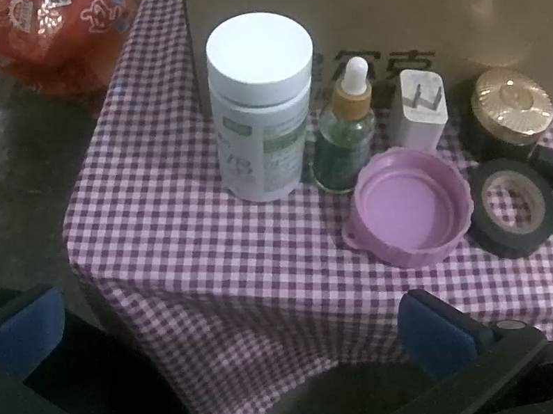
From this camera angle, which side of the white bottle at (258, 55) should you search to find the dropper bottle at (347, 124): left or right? right
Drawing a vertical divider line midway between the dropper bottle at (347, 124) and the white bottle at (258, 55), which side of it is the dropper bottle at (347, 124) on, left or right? right
